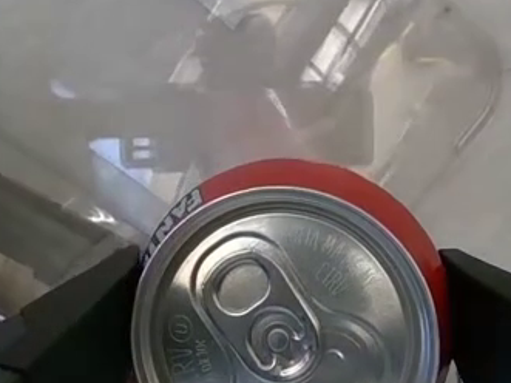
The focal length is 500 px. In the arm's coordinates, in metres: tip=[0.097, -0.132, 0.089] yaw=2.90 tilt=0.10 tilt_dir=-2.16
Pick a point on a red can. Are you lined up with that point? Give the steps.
Red can: pixel (287, 323)
Spot straight below the gripper: (298, 275)
Error right in the image ≈ -0.004 m
Error up in the image ≈ -0.001 m
Image right, in the arm's axes = (cos(yaw), sin(yaw)) = (cos(2.90), sin(2.90)) = (-0.971, 0.239)
Image up, in the arm's axes = (-sin(yaw), cos(yaw)) = (-0.239, -0.971)
Move = error right × image right + error up × image up = -0.004 × (-0.971, 0.239) + (-0.001) × (-0.239, -0.971) = (0.004, 0.000) m
New position = tip + move = (0.097, -0.132) + (0.004, 0.000) = (0.101, -0.132) m
Distance to move = √(0.004² + 0.000²) = 0.004 m
Lined up (within 0.02 m)? 0.004 < 0.02, so yes
